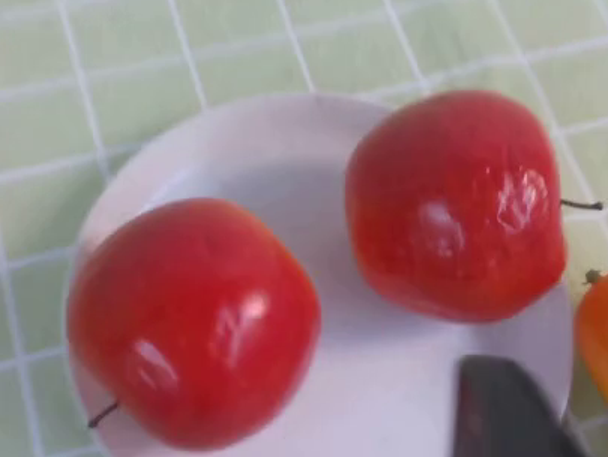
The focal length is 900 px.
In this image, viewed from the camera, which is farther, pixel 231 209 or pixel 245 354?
pixel 231 209

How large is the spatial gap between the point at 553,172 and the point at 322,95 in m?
0.106

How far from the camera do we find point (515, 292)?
310 millimetres

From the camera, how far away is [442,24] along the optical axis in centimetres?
42.1

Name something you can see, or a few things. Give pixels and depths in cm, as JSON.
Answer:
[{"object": "white plate", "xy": [359, 456], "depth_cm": 32.9}]

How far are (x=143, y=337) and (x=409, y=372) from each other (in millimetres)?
124

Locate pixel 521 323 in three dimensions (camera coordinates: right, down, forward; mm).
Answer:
(82, 36, 349)

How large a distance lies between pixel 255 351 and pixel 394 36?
200 mm

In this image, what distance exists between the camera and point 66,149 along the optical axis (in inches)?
14.95

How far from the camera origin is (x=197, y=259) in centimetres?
27.3

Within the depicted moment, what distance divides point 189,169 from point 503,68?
150 millimetres

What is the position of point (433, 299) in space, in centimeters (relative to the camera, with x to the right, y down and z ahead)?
(4.4, 2.5, 31.5)

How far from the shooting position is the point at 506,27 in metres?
0.423

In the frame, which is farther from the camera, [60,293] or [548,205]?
[60,293]

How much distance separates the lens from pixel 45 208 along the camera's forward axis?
14.46 inches

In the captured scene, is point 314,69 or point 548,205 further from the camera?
point 314,69

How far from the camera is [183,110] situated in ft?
1.286

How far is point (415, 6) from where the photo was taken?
1.394 ft
